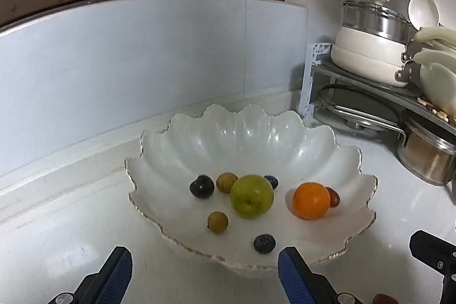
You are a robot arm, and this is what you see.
Q1. If the round orange fruit near column 312, row 198 were pushed directly toward the centre of the photo, which way would it move in the image, right or left?
A1. Left.

Q2. To keep the round orange fruit near column 312, row 198 in the shot while discarding one half, right or left, which half goes?
A2. Left.

Q3. A caption banner slides in from one edge of the photo. From which edge, bottom or top, must it come to cover the apple before the blueberry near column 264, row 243?
A3. Top.

